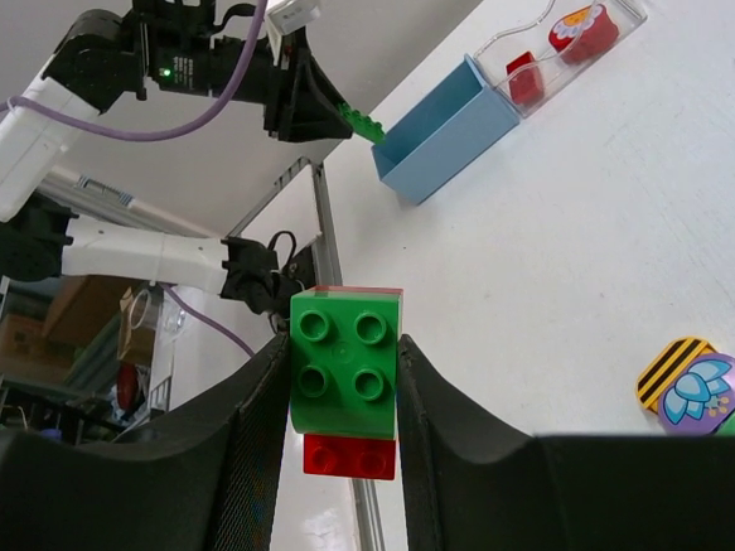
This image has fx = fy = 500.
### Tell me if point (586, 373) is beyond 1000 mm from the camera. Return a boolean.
false

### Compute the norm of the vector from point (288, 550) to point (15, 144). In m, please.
0.543 m

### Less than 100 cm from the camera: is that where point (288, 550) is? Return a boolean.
true

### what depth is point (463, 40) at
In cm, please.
73.5 cm

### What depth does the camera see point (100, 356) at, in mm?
3806 mm

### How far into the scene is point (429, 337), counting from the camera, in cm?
56.7 cm

